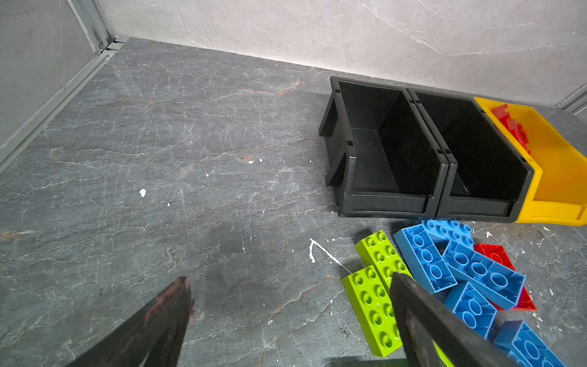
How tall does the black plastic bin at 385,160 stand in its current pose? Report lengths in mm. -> It's 80mm tall.
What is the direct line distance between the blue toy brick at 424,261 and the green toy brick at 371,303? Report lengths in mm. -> Roughly 83mm in a straight line.
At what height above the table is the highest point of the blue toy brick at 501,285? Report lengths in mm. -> It reaches 35mm.
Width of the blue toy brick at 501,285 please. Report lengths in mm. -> The blue toy brick at 501,285: about 38mm.
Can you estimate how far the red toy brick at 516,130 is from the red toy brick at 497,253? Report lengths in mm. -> My estimate is 177mm.
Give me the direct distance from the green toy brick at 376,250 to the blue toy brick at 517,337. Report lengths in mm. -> Straight line: 147mm.
